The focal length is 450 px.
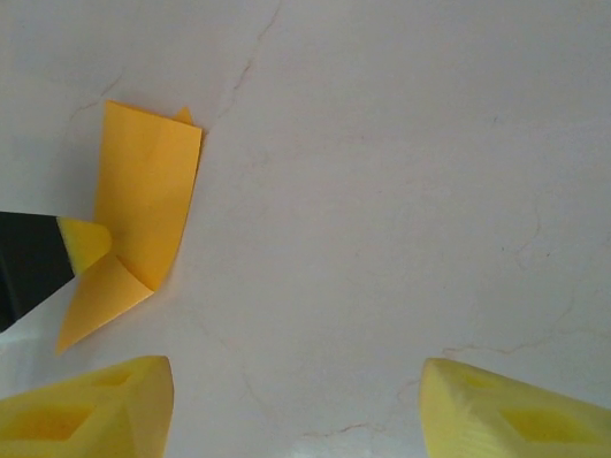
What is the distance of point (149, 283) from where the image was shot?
0.280 meters

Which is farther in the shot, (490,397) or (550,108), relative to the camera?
(550,108)

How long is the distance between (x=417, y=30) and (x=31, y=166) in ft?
1.166

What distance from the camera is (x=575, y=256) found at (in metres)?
0.146

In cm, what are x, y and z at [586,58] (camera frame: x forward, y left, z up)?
(14.4, -8.9, 5.4)

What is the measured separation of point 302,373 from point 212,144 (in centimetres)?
12.9

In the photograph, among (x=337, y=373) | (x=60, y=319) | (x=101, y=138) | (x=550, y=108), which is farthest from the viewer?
(x=60, y=319)

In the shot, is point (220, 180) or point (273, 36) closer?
point (273, 36)

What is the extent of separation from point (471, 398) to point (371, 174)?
126 millimetres

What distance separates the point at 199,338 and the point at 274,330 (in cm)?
5.6

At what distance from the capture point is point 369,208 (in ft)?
0.622

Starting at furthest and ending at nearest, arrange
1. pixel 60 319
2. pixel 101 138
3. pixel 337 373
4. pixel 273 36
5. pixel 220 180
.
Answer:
pixel 60 319 > pixel 101 138 > pixel 220 180 > pixel 273 36 > pixel 337 373

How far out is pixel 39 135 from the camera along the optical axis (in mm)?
377

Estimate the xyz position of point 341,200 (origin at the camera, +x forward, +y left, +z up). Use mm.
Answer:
(198, -15, 12)

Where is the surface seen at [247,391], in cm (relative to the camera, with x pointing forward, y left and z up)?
(23.1, 2.9, -8.3)

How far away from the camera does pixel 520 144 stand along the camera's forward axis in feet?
0.510

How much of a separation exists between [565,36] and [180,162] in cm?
19.7

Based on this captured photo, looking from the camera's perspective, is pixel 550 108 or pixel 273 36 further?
pixel 273 36

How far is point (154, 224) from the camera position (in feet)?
0.908

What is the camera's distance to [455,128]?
168mm

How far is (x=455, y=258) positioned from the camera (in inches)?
6.65

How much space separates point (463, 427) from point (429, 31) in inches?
5.88

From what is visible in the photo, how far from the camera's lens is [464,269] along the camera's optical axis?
167mm
